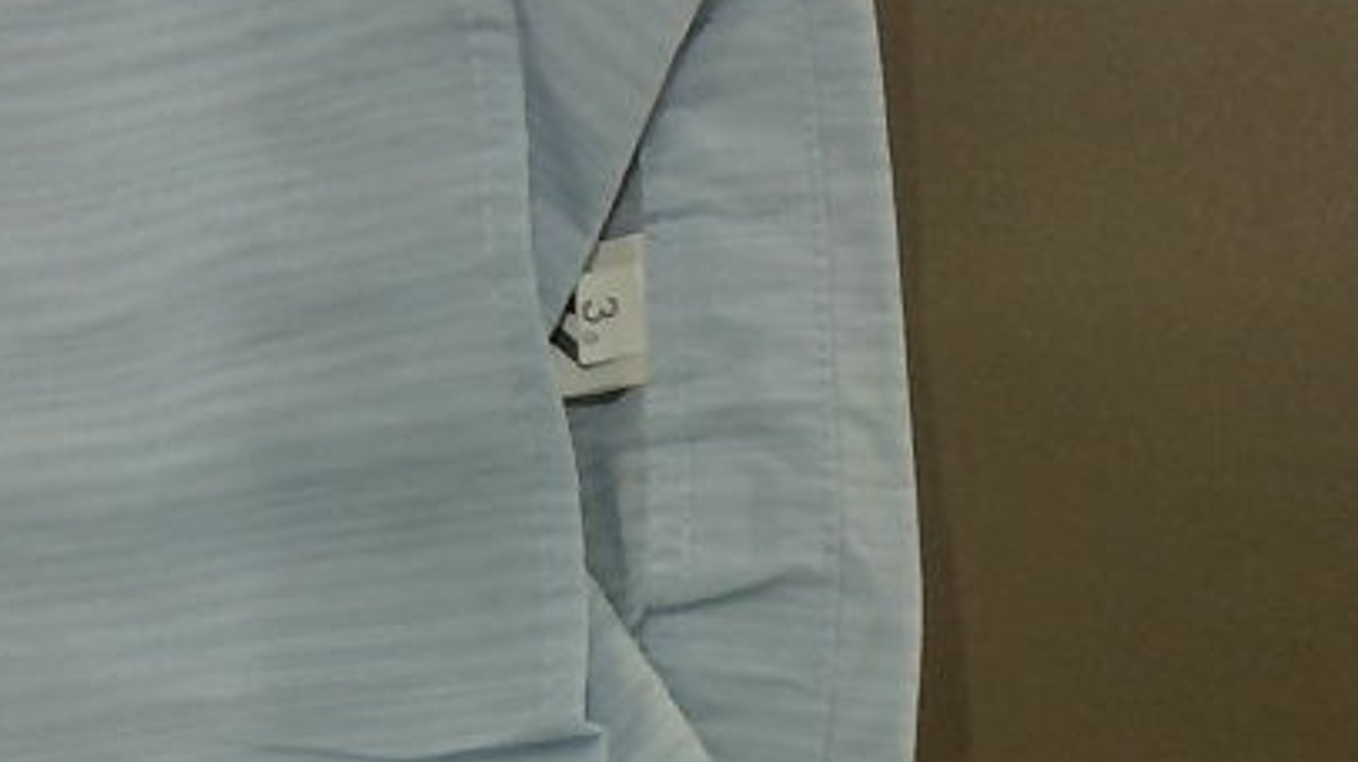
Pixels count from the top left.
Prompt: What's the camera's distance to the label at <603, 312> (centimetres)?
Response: 25 centimetres

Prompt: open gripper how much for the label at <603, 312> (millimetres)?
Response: 14 millimetres

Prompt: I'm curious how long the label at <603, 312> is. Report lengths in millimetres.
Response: 23 millimetres

